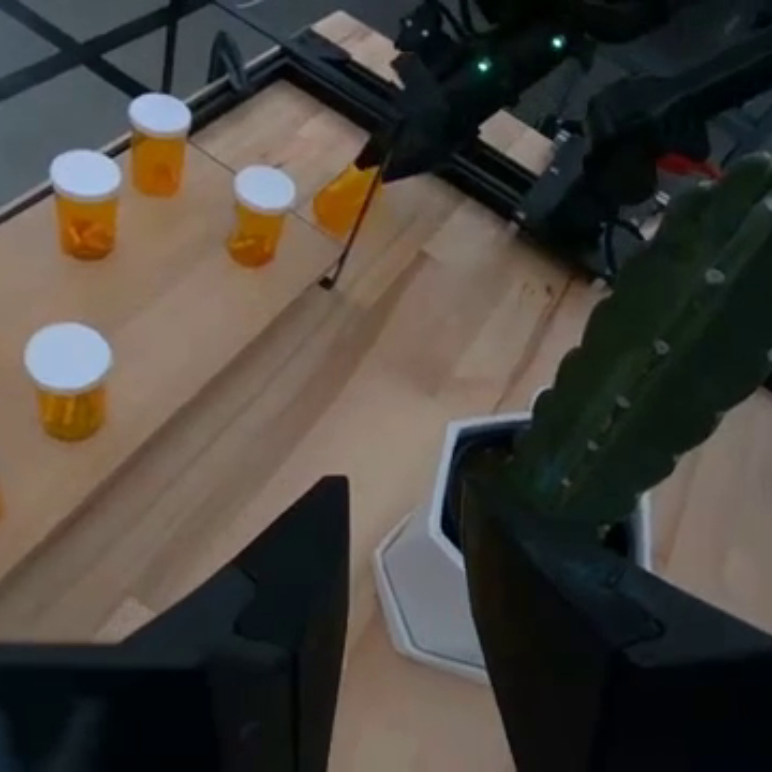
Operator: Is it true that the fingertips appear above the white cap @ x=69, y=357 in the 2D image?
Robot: No.
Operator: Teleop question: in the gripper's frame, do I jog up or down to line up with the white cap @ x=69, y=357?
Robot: It's down.
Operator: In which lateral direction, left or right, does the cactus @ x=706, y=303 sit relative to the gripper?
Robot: Right, no doubt.
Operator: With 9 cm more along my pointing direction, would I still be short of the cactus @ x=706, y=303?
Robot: yes
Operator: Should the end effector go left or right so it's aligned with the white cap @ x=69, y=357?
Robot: Easy: left.
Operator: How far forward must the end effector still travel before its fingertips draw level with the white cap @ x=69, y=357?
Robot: About 27.1 cm, forward only.
